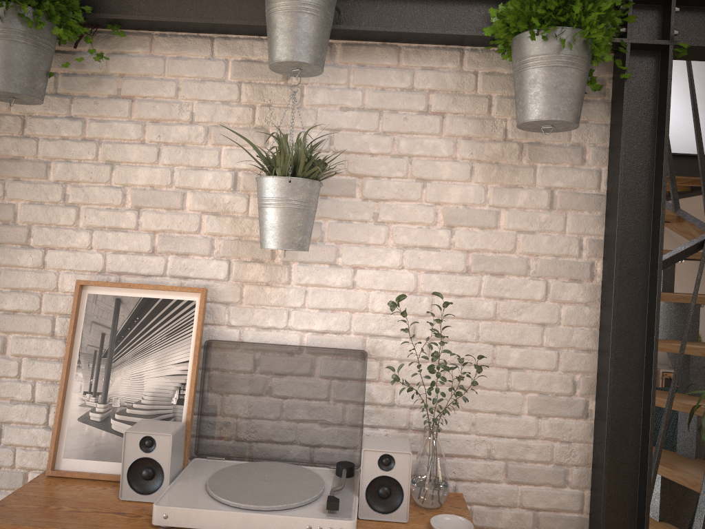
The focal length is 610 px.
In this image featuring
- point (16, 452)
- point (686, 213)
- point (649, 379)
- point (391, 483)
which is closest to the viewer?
point (391, 483)

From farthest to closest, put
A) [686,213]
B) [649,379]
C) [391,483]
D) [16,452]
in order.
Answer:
[686,213]
[16,452]
[649,379]
[391,483]

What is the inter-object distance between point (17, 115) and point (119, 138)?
0.35m

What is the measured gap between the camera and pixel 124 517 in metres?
1.56

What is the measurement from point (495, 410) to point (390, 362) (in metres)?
0.36

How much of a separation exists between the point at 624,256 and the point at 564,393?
18.1 inches

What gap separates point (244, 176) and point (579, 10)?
1079 millimetres

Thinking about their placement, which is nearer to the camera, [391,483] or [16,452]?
[391,483]

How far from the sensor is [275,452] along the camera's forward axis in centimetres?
188

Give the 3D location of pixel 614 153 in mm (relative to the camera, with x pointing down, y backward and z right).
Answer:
(-257, -1857, 797)

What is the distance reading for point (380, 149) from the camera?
1931 millimetres

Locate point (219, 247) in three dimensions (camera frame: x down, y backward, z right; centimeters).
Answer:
(3, -194, -42)

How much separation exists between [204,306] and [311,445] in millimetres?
542

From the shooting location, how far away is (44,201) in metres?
1.97

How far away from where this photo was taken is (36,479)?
1.77m

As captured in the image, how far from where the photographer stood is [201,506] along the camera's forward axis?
5.02 ft

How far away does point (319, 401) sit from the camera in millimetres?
1897

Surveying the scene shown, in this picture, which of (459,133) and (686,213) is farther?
(686,213)

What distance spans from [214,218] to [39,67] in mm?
665

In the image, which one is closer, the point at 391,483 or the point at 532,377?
the point at 391,483

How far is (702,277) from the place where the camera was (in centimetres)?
651

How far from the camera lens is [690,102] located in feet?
14.1

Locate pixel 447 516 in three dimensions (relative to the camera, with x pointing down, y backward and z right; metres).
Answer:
(0.75, -1.65, 0.26)
